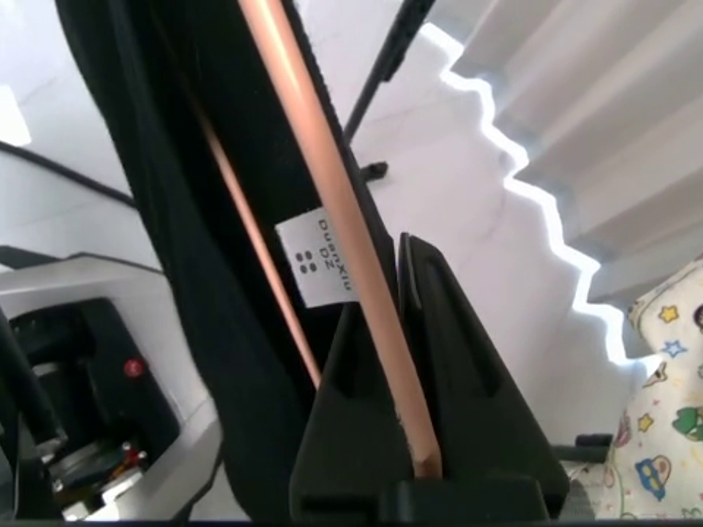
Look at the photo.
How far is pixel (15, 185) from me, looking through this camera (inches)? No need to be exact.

41

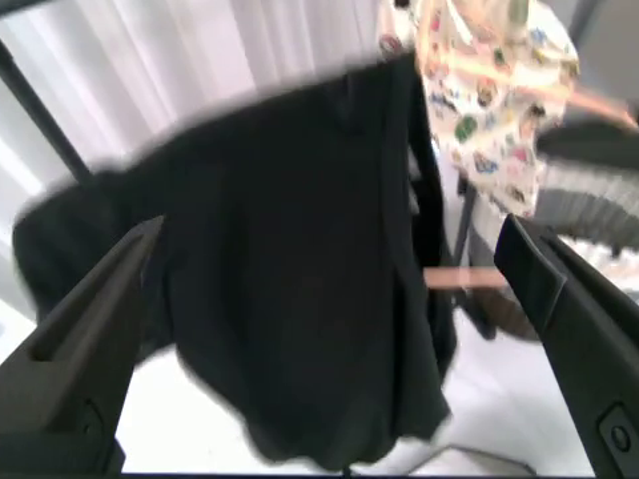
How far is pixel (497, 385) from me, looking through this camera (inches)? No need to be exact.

48

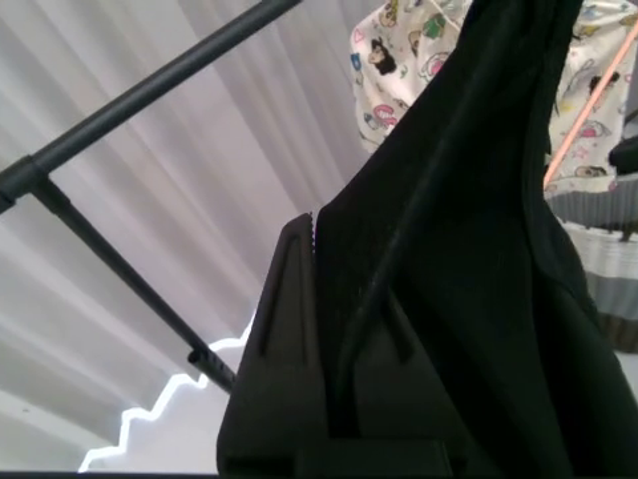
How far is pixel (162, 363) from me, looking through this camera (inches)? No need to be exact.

54

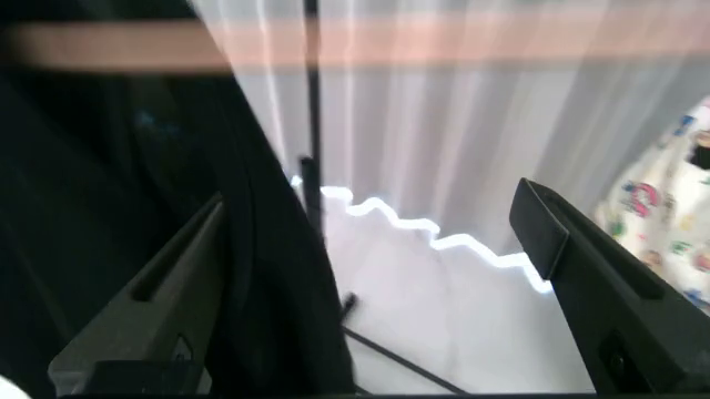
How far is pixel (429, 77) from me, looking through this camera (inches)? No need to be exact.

40

